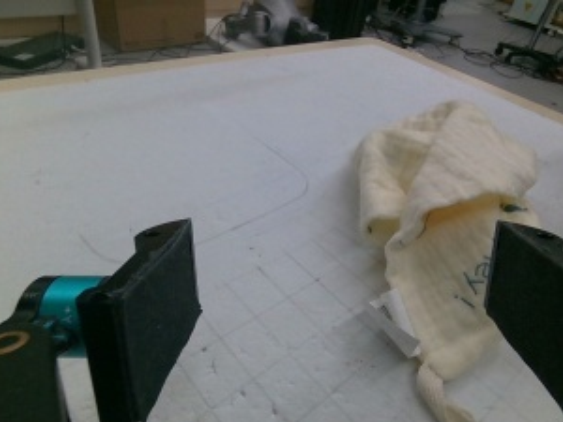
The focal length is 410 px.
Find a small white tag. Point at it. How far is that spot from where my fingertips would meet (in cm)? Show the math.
Where the fingertips would meet: at (337, 252), depth ≈ 11.4 cm
Small white tag: at (385, 310), depth ≈ 18.8 cm
Ahead = object depth - fingertip depth = 18.8 - 11.4 = 7.4 cm
Right of the fingertips ≈ 2.9 cm
Down from the fingertips ≈ 3.2 cm
Total distance = √(ahead² + right² + down²) = √(7.4² + 2.9² + 3.2²) = 8.6 cm
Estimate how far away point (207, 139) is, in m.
0.304
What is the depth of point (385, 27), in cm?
324.1
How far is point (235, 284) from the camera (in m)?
0.201
